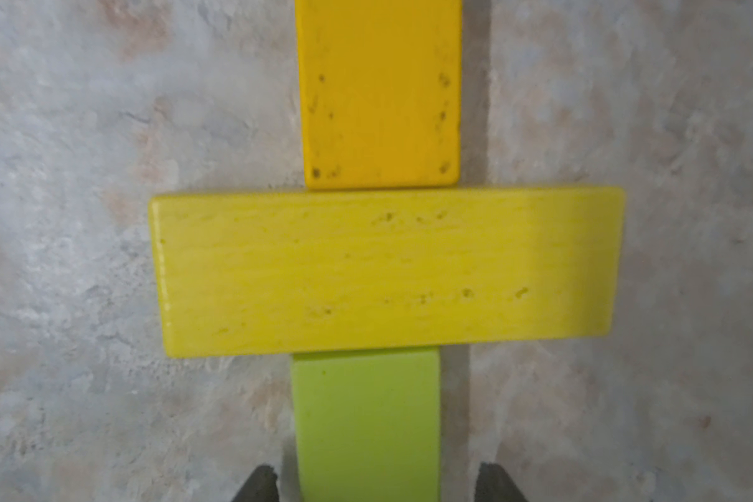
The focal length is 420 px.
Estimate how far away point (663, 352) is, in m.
0.114
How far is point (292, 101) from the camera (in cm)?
9.1
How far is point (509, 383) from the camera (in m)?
0.111
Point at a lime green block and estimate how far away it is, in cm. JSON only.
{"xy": [366, 397], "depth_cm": 8.2}
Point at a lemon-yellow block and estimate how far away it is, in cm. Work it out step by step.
Location: (366, 269)
Edges: (157, 276), (617, 264)
Size in the image = √((617 - 157)² + (276 - 264)²) = 460 px
Physical size ≈ 9.2 cm
Distance from the camera = focal length · physical size / size in the image = 420 · 9.2 / 460 = 8.4 cm
